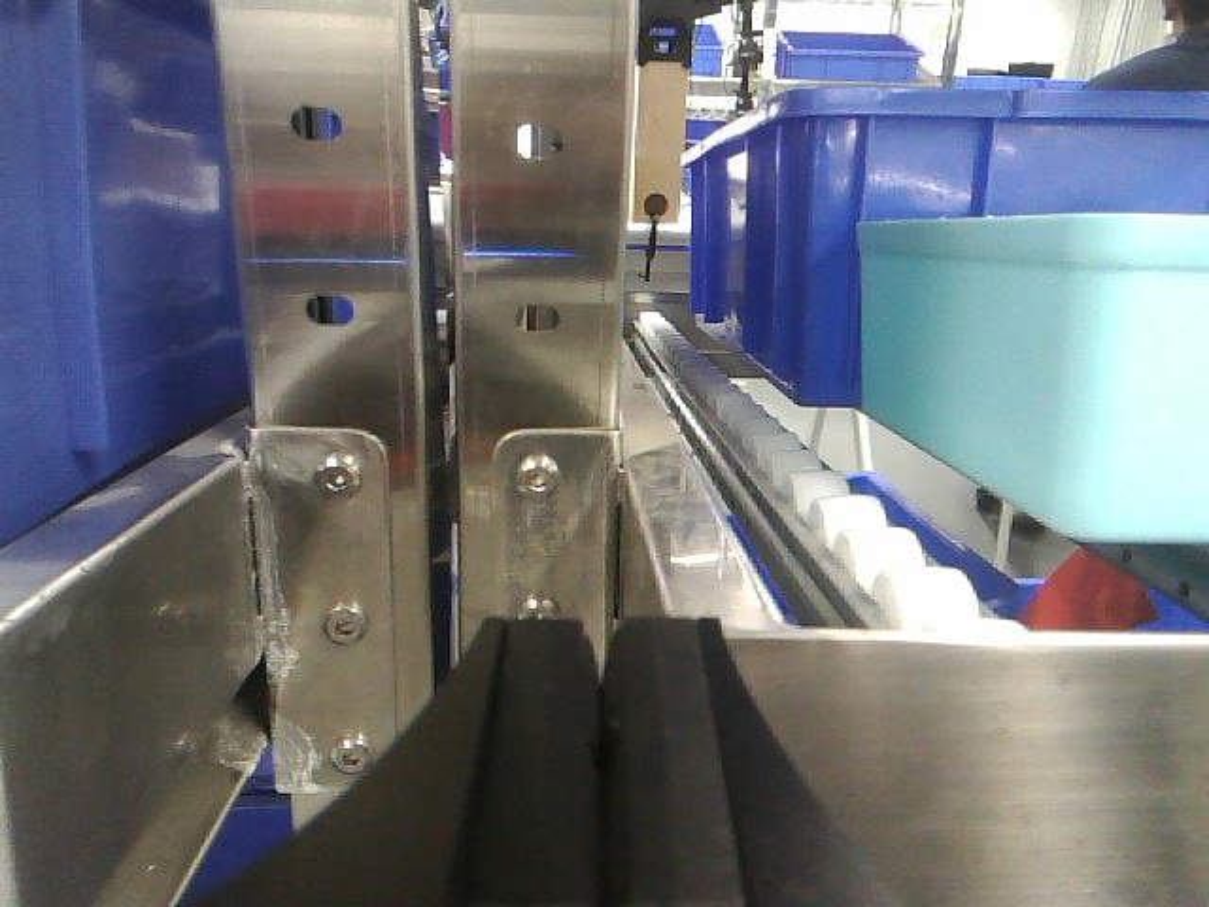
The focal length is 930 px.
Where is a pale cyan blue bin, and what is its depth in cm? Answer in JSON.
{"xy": [1034, 350], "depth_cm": 33.9}
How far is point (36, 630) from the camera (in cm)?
19.4
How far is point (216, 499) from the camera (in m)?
0.271
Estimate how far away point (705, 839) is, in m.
0.072
